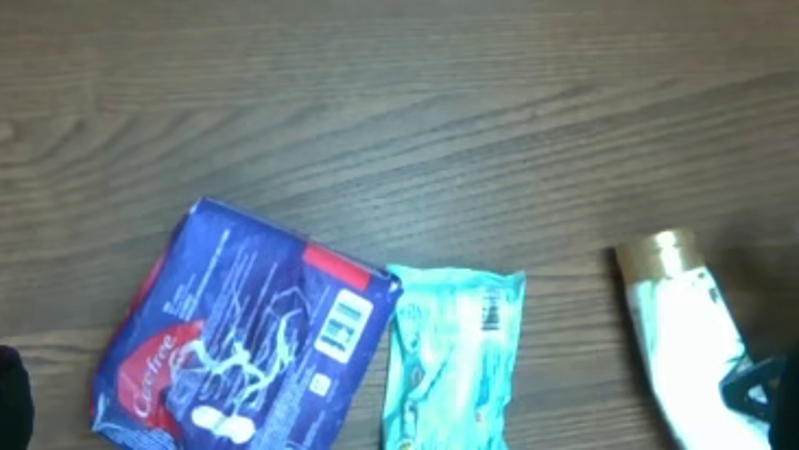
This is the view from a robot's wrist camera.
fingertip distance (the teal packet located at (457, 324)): 31.6cm
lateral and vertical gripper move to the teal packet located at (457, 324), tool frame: right by 3.8cm / down by 19.8cm
